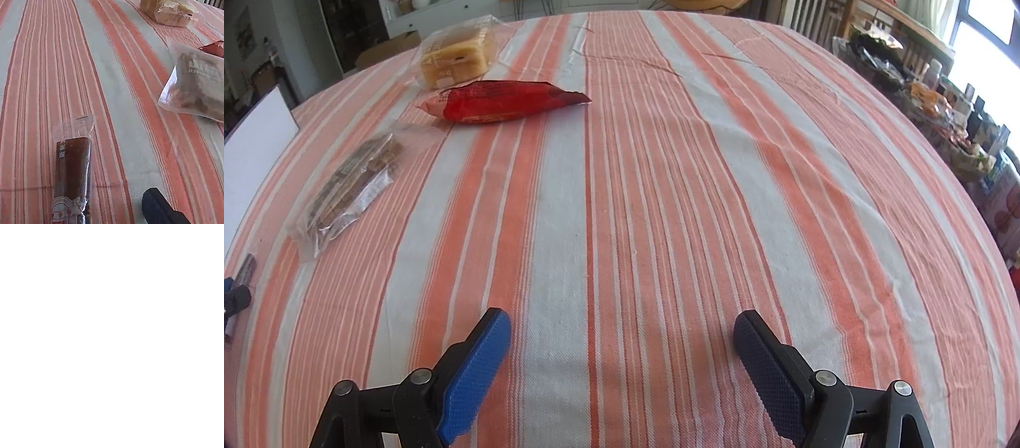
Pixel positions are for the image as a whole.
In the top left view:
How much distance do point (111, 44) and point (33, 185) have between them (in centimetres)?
18.0

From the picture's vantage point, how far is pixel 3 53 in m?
0.188

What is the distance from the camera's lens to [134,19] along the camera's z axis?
0.987ft

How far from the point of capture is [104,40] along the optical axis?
0.765 ft

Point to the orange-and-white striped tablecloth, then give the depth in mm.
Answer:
(32, 47), 203 mm

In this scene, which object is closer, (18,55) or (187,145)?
(187,145)

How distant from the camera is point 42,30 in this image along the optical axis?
0.230m

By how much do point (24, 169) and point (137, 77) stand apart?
0.133m

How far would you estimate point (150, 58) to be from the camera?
0.225 metres

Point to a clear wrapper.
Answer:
(72,220)

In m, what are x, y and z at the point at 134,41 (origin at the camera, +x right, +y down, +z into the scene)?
(0.031, -0.088, 0.246)

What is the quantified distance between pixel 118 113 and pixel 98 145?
0.112 feet

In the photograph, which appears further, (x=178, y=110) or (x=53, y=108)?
(x=178, y=110)

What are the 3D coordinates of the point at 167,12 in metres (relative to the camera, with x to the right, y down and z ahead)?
(0.092, -0.153, 0.282)

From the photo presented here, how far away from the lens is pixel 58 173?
10.7 cm

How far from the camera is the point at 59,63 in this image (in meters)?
0.189

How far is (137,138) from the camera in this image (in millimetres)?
148

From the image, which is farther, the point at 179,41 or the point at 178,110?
the point at 179,41

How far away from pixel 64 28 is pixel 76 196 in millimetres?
211
